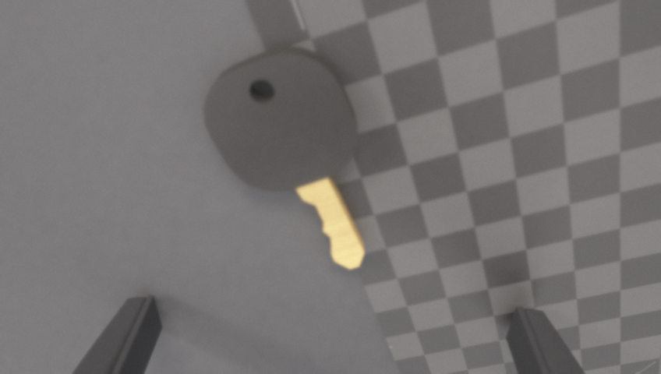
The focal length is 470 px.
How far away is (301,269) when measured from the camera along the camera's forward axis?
100 millimetres

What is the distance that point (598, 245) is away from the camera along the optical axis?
0.310ft

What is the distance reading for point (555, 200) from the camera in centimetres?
8.9

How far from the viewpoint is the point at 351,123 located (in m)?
0.077

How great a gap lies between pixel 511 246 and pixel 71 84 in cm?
8.6

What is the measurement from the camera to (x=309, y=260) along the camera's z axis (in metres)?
0.099

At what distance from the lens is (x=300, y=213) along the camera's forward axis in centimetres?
9.2

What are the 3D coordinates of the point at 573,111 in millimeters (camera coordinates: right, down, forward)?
(40, -13, 79)

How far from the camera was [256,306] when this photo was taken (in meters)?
0.107

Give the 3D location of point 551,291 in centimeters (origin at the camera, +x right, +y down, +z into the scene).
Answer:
(4.8, 2.2, 10.2)

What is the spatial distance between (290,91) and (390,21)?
0.060 feet

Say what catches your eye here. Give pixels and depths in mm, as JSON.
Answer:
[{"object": "key", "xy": [289, 133], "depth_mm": 78}]

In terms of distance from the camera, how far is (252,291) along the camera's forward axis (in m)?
0.104
